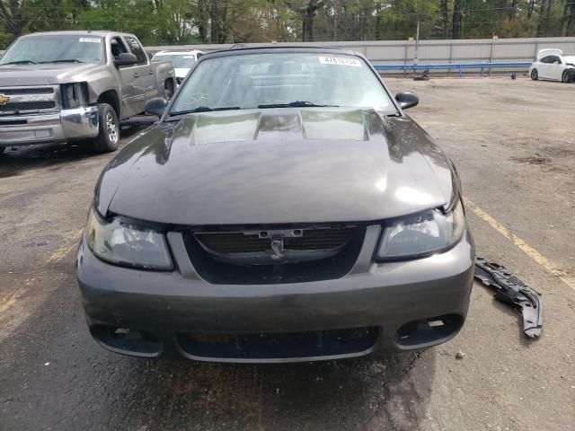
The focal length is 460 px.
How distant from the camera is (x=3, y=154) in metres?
7.93

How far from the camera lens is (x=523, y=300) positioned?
2.82 meters

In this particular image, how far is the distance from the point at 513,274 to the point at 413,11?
55917 millimetres

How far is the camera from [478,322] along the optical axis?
105 inches

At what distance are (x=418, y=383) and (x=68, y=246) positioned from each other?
3.10 meters

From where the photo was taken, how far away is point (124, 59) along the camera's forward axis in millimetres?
7738

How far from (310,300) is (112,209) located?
92 centimetres

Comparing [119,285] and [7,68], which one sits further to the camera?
[7,68]

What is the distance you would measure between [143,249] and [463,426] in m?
1.51

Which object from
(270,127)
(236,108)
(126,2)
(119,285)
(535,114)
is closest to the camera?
(119,285)

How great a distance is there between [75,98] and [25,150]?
231cm

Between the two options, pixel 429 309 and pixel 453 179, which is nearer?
pixel 429 309

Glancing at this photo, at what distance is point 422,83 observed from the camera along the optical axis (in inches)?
944

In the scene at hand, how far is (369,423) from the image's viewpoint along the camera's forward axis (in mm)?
1956

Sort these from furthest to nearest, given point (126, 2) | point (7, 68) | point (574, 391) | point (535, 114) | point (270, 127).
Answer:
1. point (126, 2)
2. point (535, 114)
3. point (7, 68)
4. point (270, 127)
5. point (574, 391)

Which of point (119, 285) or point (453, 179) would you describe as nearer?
point (119, 285)

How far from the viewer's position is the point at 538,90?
1905cm

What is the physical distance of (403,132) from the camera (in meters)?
2.64

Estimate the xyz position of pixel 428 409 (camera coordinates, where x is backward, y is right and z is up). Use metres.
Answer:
(-2.03, 0.62, -0.85)

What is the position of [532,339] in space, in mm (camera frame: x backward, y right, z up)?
(-2498, 1323, -672)

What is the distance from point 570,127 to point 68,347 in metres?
10.1

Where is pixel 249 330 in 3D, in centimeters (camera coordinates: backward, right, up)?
(-176, -15, -44)

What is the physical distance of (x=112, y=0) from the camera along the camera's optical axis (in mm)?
40938
